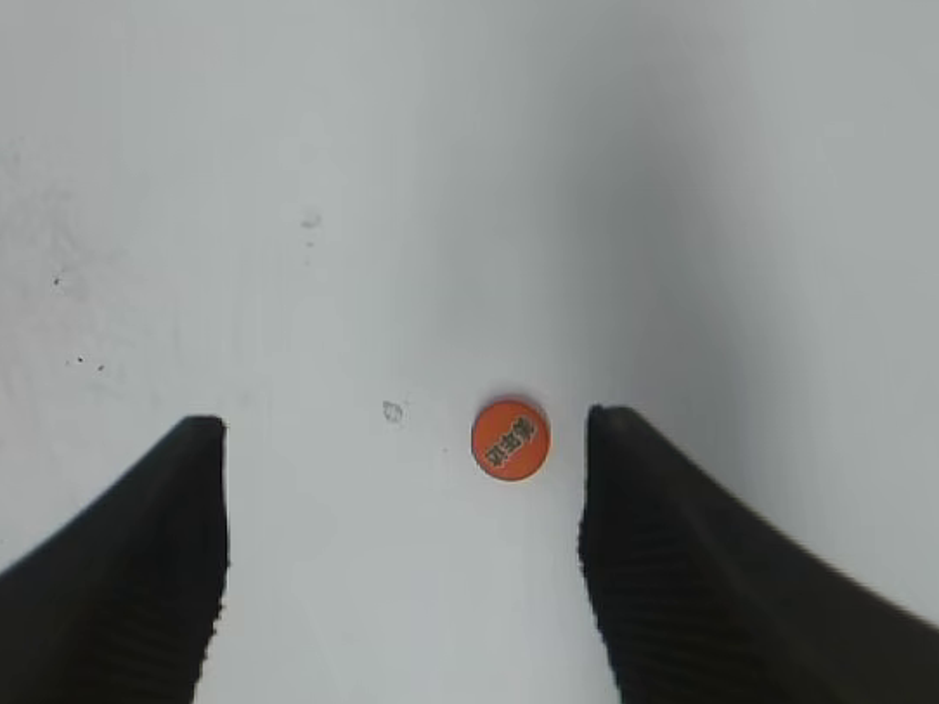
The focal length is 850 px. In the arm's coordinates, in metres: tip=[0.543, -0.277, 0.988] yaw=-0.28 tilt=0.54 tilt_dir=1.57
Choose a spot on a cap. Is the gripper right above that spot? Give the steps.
Cap: at (510, 441)
Spot straight below the gripper: (480, 414)
Error right in the picture ~ 0.011 m
Error up in the picture ~ -0.009 m
Picture right, in the arm's axes = (cos(yaw), sin(yaw)) = (cos(-0.28), sin(-0.28)) = (0.961, -0.276)
Picture up, in the arm's axes = (-sin(yaw), cos(yaw)) = (0.276, 0.961)
Move = error right * picture right + error up * picture up = 0.011 * (0.961, -0.276) + (-0.009) * (0.276, 0.961) = (0.008, -0.012) m
New position = tip + move = (0.543, -0.277) + (0.008, -0.012) = (0.551, -0.289) m
Distance to move = sqrt(0.008**2 + (-0.012)**2) = 0.014 m
Lined up (within 0.02 m)? 0.014 < 0.02, so yes
